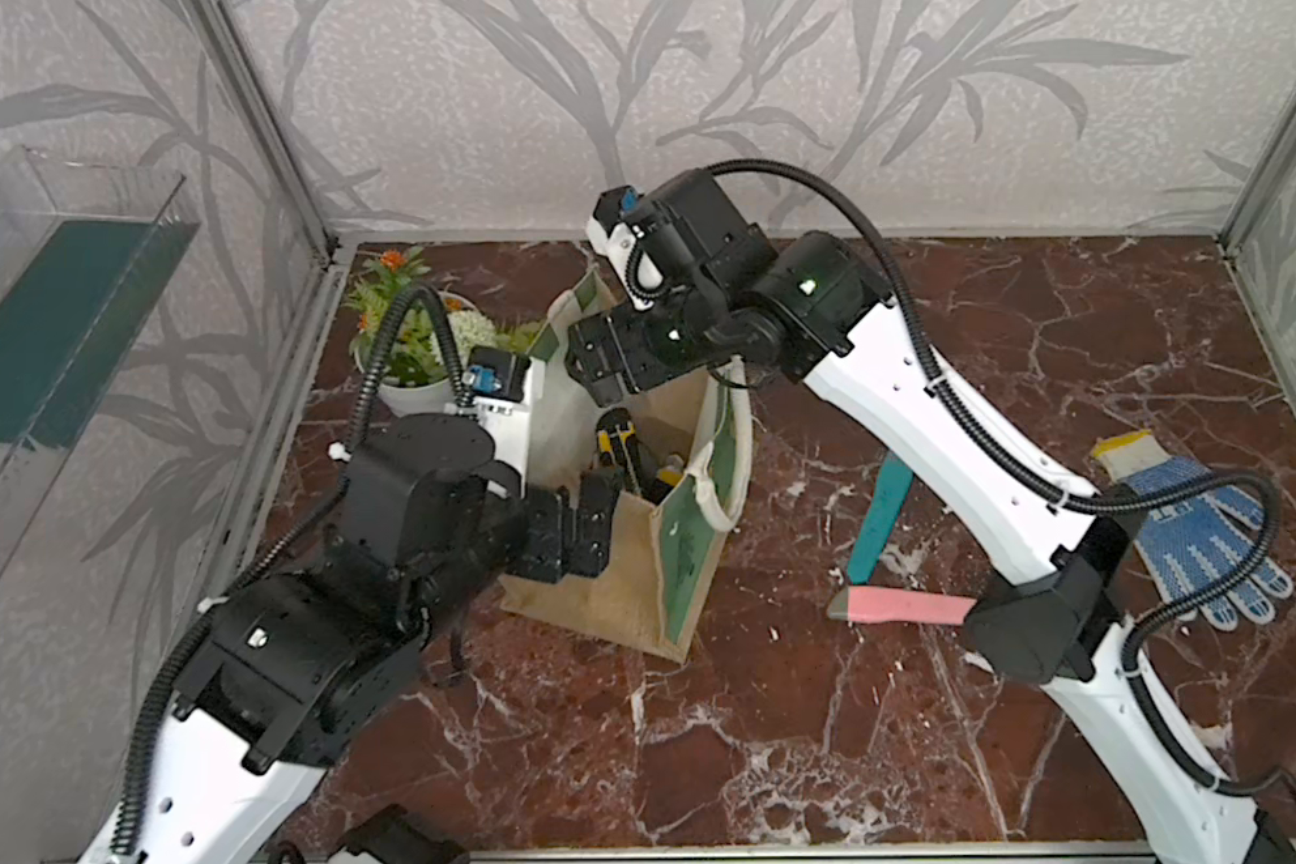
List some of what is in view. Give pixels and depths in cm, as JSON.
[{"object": "yellow black utility knife", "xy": [617, 433], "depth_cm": 99.0}]
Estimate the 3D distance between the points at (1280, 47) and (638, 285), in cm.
81.9
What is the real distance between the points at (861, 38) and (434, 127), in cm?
51.0
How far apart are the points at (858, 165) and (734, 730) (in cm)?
66.8
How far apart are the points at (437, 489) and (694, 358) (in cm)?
23.0
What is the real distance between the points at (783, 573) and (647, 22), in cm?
59.8
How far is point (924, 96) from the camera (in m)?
1.12
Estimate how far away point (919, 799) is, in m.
0.81
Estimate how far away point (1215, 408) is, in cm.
106.9
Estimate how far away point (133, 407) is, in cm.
91.9
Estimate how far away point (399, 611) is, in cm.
48.5
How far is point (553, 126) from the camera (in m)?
1.15
